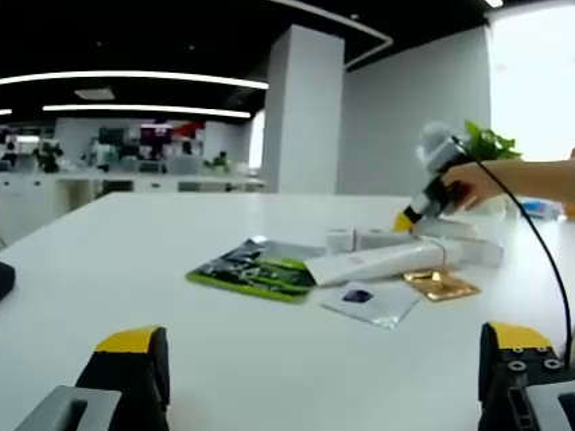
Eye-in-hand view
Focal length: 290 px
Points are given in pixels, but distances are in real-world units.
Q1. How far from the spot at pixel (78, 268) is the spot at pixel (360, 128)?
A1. 406.2 centimeters

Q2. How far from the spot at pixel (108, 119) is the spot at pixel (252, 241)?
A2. 576.8 centimeters

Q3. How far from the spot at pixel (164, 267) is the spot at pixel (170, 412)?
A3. 19.8 centimeters

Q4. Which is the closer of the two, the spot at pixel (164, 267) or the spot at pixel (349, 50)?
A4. the spot at pixel (164, 267)

